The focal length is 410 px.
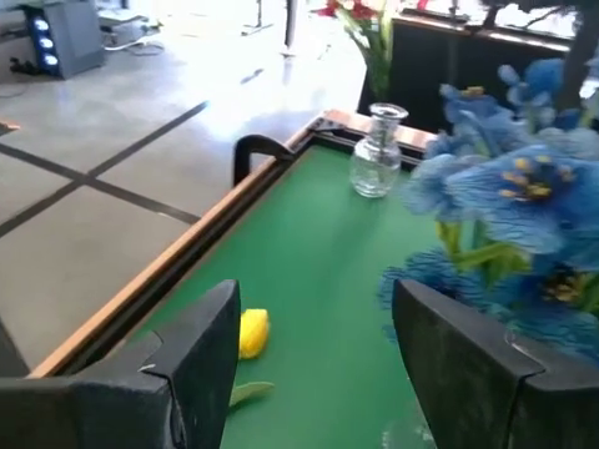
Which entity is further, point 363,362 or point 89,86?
point 89,86

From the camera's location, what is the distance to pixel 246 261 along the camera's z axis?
512 millimetres

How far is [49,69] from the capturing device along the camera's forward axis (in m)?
2.982

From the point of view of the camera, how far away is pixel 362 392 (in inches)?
15.29

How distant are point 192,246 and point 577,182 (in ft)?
1.518

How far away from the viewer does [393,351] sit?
16.93 inches

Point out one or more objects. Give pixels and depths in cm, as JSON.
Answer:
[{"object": "yellow bud", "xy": [252, 333], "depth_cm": 38.9}]

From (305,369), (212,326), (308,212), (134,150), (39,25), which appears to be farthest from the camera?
(39,25)

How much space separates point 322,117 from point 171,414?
81.0 cm

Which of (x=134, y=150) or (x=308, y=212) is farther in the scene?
(x=134, y=150)

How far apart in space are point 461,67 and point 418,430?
172.3cm

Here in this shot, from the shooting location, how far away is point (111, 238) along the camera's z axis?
5.579 feet

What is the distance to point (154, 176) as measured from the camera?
210.1 cm

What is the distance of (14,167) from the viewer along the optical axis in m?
2.045

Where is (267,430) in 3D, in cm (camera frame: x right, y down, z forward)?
(-2.8, 18.1, 34.9)

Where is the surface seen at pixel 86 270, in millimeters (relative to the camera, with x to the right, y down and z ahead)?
(-844, 180, 1552)

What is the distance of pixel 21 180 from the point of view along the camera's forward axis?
1.966m

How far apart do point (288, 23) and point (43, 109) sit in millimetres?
2270
